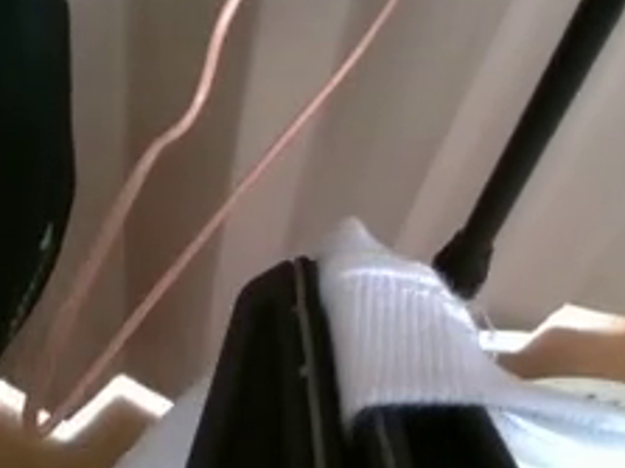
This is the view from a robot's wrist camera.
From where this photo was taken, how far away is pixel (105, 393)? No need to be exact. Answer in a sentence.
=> I'd estimate 1341 mm.
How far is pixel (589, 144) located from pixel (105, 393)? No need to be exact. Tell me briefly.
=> About 760 mm.
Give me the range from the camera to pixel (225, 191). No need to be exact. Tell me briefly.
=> 1073 mm.
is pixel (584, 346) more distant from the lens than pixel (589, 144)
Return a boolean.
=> True
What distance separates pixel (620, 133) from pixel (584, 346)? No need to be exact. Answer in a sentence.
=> It comes to 518 mm.
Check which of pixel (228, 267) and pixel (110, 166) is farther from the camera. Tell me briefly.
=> Pixel (228, 267), by depth.
